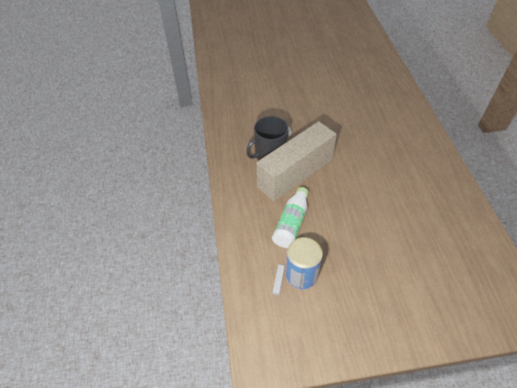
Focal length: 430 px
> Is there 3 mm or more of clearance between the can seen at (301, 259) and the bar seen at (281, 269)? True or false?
True.
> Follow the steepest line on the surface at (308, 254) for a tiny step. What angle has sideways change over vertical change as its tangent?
Approximately 90 degrees.
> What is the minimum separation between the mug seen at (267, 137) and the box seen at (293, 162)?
Approximately 23 mm.
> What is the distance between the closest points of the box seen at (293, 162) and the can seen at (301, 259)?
Approximately 185 mm.
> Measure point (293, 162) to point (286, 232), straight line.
Approximately 183 mm.
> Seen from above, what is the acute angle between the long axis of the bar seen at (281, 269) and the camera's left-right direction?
Approximately 78 degrees.
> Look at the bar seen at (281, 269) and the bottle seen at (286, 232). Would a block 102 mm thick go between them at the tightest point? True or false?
False.
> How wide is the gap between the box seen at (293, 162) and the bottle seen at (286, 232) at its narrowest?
Approximately 26 mm.
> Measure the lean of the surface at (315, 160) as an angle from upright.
Approximately 0 degrees.
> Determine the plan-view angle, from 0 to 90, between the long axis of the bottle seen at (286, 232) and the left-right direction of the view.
Approximately 69 degrees.
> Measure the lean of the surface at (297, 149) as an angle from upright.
Approximately 90 degrees.
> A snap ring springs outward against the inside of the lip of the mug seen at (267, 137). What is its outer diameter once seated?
Approximately 88 mm.
